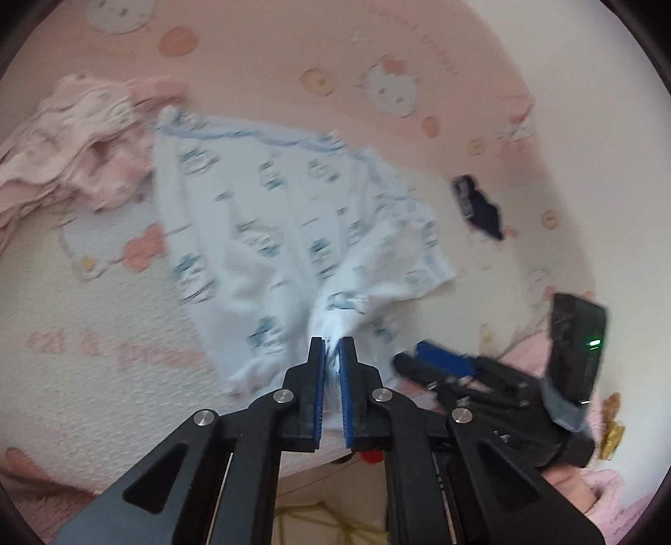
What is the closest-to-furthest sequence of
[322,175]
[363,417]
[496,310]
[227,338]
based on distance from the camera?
[363,417] < [227,338] < [322,175] < [496,310]

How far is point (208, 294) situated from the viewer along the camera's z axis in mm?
183

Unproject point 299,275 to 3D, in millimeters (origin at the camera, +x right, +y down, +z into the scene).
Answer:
(-29, -2, 225)

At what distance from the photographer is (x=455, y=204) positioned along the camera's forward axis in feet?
1.635

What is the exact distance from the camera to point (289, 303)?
0.209 meters

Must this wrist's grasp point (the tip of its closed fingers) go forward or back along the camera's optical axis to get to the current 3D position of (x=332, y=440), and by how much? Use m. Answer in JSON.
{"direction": "forward", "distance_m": 0.060}

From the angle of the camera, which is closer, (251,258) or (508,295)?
(251,258)

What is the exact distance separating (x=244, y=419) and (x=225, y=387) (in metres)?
0.121

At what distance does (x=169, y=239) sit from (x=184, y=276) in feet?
0.113

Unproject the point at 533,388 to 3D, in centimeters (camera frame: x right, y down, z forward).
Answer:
(17.1, 9.4, 15.3)

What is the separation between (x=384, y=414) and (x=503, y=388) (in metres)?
0.166

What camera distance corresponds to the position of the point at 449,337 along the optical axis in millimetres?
322

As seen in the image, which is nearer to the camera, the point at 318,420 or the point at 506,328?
the point at 318,420

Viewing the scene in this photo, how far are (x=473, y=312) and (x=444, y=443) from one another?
0.380 m

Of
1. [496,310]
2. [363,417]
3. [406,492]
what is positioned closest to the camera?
[406,492]

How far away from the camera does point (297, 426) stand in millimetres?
69

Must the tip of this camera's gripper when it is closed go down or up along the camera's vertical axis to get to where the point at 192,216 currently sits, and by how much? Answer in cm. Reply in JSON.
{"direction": "up", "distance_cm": 8.7}

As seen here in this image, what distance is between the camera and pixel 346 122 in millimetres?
378

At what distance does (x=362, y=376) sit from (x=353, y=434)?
1.16 inches

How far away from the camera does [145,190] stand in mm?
175

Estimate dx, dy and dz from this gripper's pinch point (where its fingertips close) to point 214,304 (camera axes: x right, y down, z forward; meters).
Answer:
(-0.091, -0.014, 0.053)

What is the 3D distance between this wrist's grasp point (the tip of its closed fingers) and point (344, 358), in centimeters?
2.7

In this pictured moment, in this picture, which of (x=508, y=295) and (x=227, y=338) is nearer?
(x=227, y=338)

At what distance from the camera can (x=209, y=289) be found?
185 mm

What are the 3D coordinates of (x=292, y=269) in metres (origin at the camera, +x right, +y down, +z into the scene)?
(-0.035, -0.007, 0.223)

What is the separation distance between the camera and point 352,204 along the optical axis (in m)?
0.298

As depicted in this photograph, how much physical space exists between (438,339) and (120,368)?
1.113 ft
